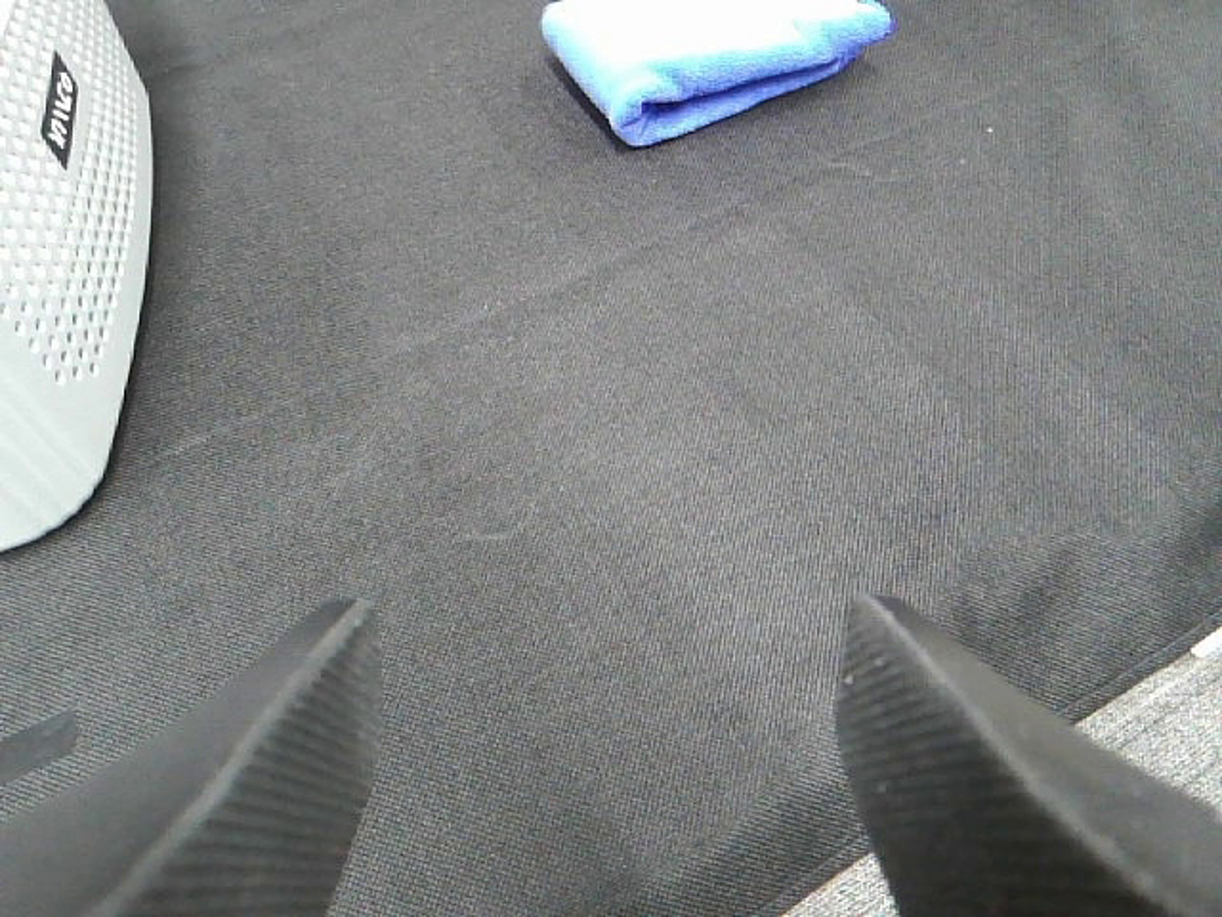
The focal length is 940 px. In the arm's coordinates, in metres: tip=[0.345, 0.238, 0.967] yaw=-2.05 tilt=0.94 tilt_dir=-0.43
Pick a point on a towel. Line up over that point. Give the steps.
Towel: pixel (669, 67)
Where the gripper would land: (629, 896)
Error right in the image ≈ 0.023 m
Error up in the image ≈ 0.376 m
Image right, in the arm's axes = (cos(yaw), sin(yaw)) = (cos(-2.05), sin(-2.05)) = (-0.461, -0.887)
Image up, in the arm's axes = (-sin(yaw), cos(yaw)) = (0.887, -0.461)
Move = error right * image right + error up * image up = 0.023 * (-0.461, -0.887) + 0.376 * (0.887, -0.461) = (0.323, -0.194) m
New position = tip + move = (0.345, 0.238) + (0.323, -0.194) = (0.668, 0.044) m
Length of the move = sqrt(0.323^2 + (-0.194)^2) = 0.377 m
Lined up before the move (within 0.02 m)? 0.377 >= 0.02, so no
